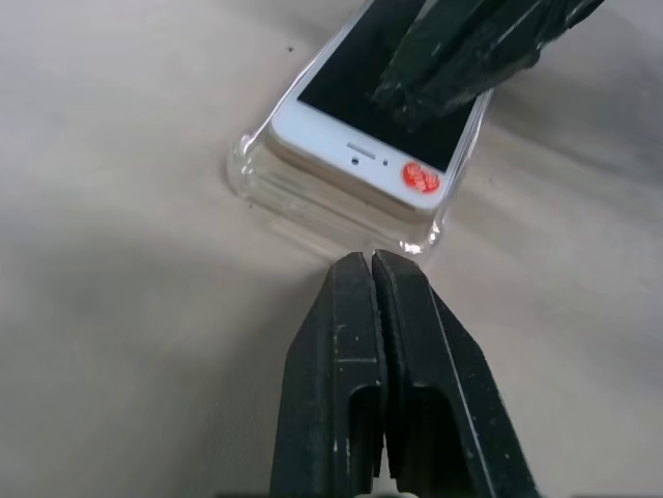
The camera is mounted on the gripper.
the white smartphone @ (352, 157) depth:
11.2 cm.
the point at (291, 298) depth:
10.1 cm.
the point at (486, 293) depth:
11.6 cm.
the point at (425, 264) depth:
11.6 cm.
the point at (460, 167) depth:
12.1 cm.
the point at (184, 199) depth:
10.8 cm.
